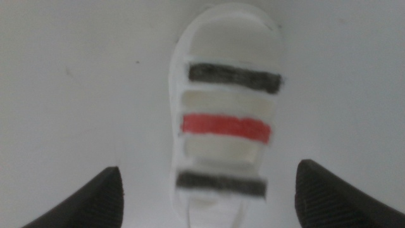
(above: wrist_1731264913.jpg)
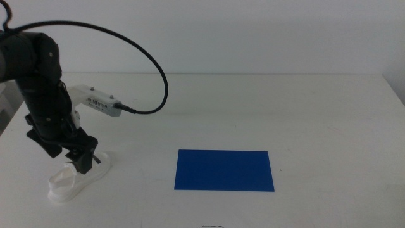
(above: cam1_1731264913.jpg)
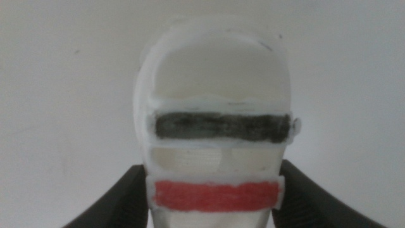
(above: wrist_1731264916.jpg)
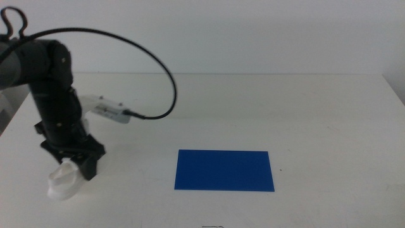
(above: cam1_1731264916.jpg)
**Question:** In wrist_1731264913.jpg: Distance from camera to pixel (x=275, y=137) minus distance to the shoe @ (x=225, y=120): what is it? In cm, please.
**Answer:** The additional distance from the camera to pixel (x=275, y=137), beyond the shoe @ (x=225, y=120), is 5.7cm.

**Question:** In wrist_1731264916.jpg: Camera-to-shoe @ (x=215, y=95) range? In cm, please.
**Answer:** Along the camera's viewing axis, the shoe @ (x=215, y=95) is 8.8cm out.

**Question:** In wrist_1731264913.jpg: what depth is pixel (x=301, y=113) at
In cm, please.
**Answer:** Along the camera's viewing axis, pixel (x=301, y=113) is 17.1cm out.

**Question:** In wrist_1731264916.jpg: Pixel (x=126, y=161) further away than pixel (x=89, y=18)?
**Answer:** Yes

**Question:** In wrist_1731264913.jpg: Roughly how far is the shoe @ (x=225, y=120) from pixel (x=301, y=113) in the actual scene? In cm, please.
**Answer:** distance from the shoe @ (x=225, y=120) to pixel (x=301, y=113) is roughly 6.9cm

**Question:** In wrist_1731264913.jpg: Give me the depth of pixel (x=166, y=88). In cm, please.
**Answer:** The depth at pixel (x=166, y=88) is 16.9cm.

